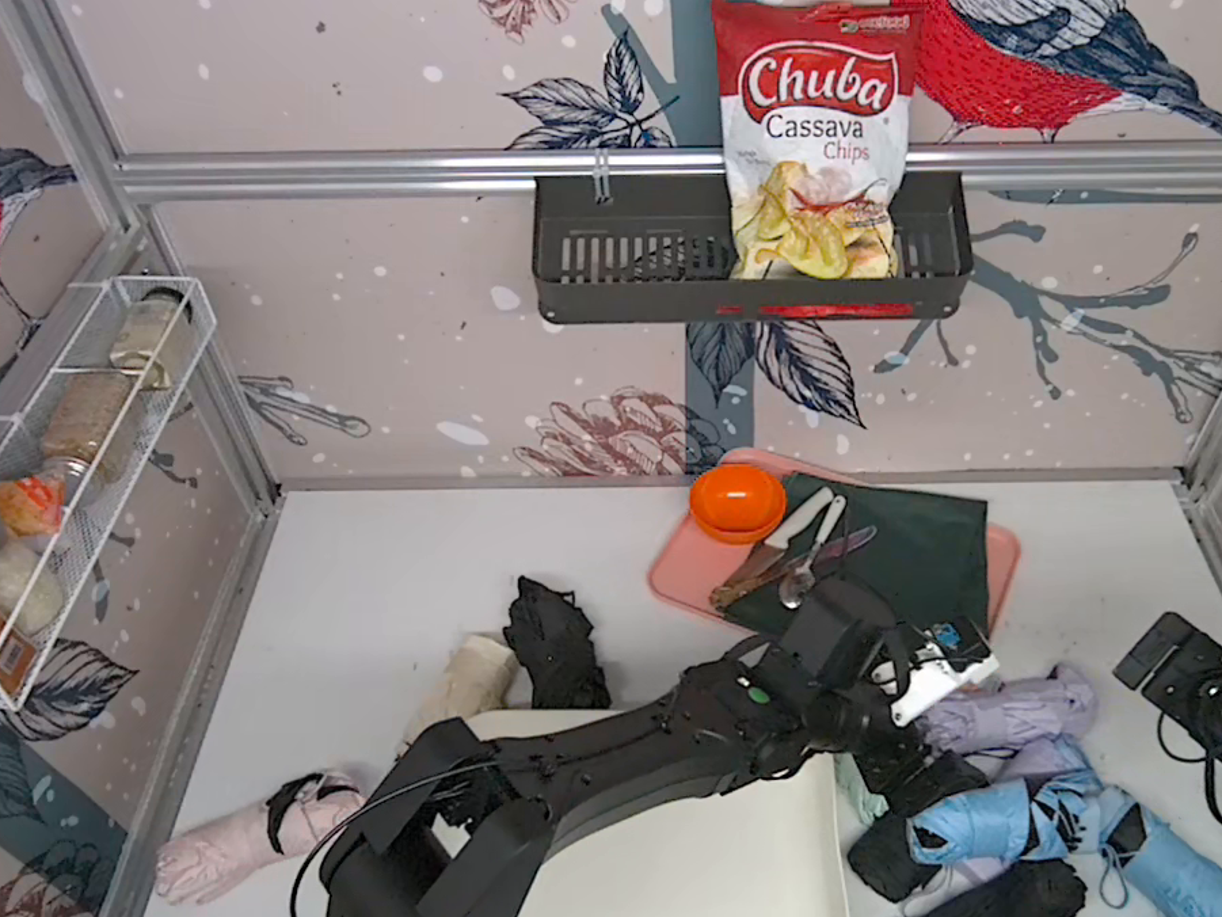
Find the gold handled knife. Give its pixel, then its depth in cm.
(772, 548), 115.6 cm
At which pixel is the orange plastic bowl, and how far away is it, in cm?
(730, 502), 115.2 cm
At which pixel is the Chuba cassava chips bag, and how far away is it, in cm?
(814, 95), 82.7 cm
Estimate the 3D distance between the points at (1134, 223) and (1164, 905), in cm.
68.6
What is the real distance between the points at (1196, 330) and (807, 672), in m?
0.77
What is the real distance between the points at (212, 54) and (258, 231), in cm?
17.8
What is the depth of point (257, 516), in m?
1.27
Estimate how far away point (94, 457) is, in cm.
75.9
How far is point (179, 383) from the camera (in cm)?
89.2
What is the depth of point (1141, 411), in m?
1.23
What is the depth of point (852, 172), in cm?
85.1
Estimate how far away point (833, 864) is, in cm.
89.3
